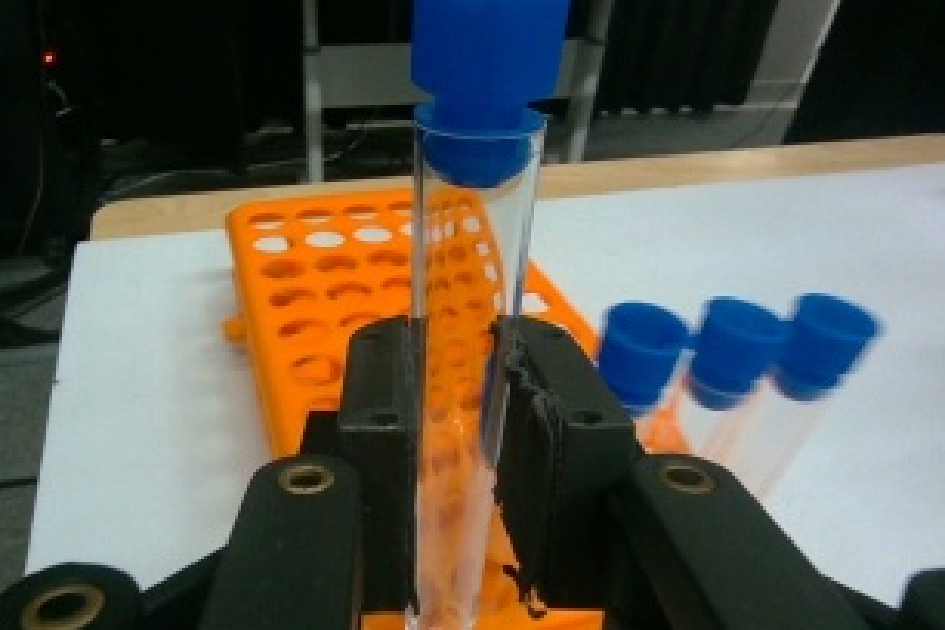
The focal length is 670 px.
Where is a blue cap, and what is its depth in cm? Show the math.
Pixel: (643, 338)
Edges: (605, 342), (672, 373)
Size in the image = sqrt((672 - 605)^2 + (373 - 342)^2) = 74 px
Physical size ≈ 1.3 cm
Distance = focal length * physical size / size in the image = 670 * 1.3 / 74 = 11.8 cm
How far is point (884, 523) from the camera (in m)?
0.25
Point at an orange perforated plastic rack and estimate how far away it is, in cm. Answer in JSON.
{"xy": [322, 248], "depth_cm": 29.5}
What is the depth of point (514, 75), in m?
0.06
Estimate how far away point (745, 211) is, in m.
0.45
